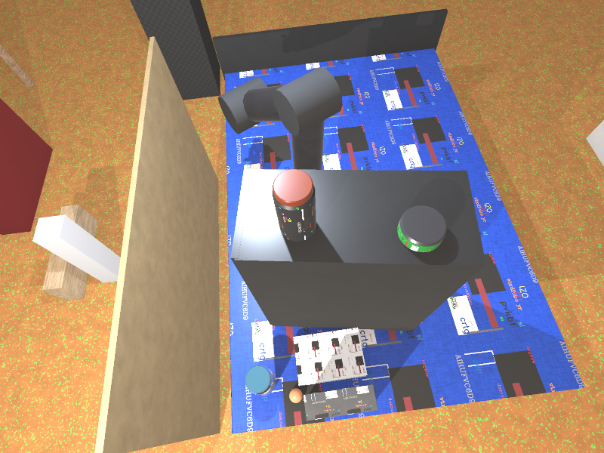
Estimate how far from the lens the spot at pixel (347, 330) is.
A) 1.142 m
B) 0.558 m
A) 1.142 m
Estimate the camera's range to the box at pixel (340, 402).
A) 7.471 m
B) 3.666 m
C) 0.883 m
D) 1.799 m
C) 0.883 m
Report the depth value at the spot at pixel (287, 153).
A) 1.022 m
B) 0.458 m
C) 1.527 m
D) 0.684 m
C) 1.527 m
